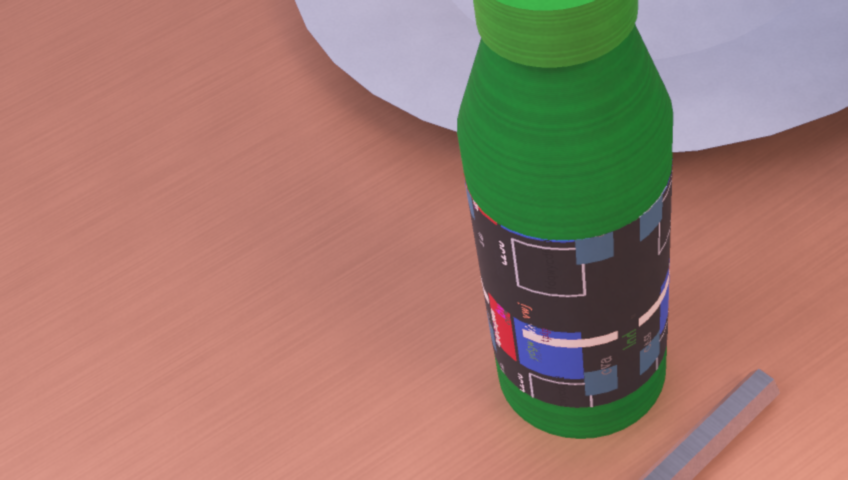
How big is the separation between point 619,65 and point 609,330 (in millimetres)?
69

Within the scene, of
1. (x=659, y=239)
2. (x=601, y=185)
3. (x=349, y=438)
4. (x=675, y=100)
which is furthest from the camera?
(x=675, y=100)

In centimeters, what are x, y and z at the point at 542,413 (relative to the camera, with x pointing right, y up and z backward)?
(2.9, -4.3, -29.5)

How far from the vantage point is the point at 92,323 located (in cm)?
34.5

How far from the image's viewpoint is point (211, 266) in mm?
352

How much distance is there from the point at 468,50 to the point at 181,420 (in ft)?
0.488

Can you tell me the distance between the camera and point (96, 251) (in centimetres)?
36.2

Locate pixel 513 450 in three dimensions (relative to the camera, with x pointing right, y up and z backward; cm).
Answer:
(2.2, -5.3, -30.0)

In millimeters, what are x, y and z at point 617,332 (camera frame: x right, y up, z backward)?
(43, -21, -266)

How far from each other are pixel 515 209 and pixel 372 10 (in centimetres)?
18.0

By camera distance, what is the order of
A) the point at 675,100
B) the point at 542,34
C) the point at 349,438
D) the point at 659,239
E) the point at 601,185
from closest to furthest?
the point at 542,34 → the point at 601,185 → the point at 659,239 → the point at 349,438 → the point at 675,100

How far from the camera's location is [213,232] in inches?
14.20

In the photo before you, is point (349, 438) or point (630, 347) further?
point (349, 438)

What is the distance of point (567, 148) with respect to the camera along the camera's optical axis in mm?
224

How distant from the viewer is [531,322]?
10.44 inches

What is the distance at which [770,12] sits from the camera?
1.253 ft

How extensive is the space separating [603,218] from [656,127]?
2.0 centimetres

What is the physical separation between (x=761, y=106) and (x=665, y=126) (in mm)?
122

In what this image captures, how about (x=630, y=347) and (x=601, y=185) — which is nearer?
(x=601, y=185)

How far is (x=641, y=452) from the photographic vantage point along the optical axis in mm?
294

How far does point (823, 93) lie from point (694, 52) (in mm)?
47

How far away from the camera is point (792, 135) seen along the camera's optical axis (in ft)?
1.158
